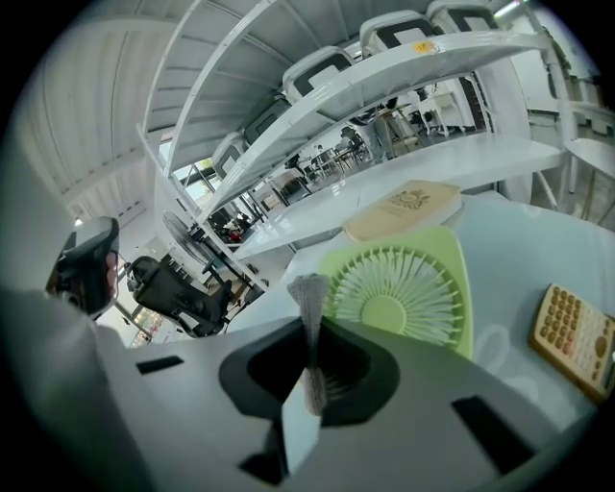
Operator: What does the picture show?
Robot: A gripper faces a table holding a green fan, a tan book-like object and a calculator, with white shelves and an office-like room behind.
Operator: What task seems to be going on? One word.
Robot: Grasping
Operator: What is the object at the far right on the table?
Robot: A yellowish calculator
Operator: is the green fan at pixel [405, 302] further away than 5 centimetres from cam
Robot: Yes
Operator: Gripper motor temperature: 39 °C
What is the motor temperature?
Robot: The gripper motor temperature is 39 °C.
